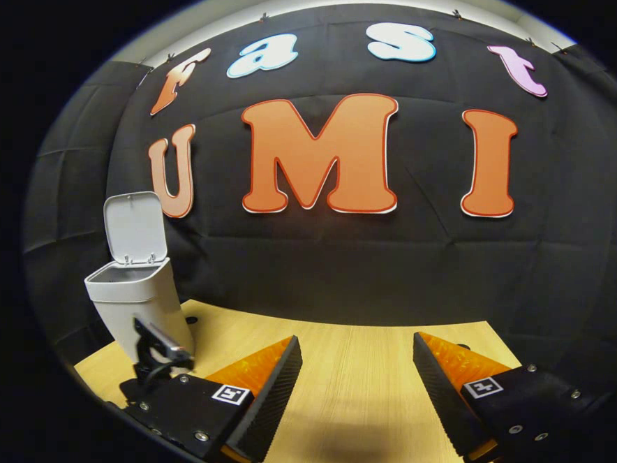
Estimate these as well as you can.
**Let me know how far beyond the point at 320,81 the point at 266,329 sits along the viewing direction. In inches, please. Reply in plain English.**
The range offset of the point at 266,329 beyond the point at 320,81 is 6.9 in.

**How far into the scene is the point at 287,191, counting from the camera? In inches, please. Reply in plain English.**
Judging by eye, the point at 287,191 is 19.4 in from the camera.

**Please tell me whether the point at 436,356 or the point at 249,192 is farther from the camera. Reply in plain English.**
Given the point at 436,356 and the point at 249,192, the farther one from the lens is the point at 249,192.

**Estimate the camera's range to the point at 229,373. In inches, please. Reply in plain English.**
From the lens, the point at 229,373 is about 3.6 in away.

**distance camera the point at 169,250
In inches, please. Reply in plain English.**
The point at 169,250 is at a depth of 27.2 in.

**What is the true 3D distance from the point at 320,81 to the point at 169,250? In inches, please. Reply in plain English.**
The distance separating the point at 320,81 and the point at 169,250 is roughly 29.6 in.

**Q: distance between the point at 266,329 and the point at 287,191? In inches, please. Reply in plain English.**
Going straight from the point at 266,329 to the point at 287,191 covers 17.2 in.

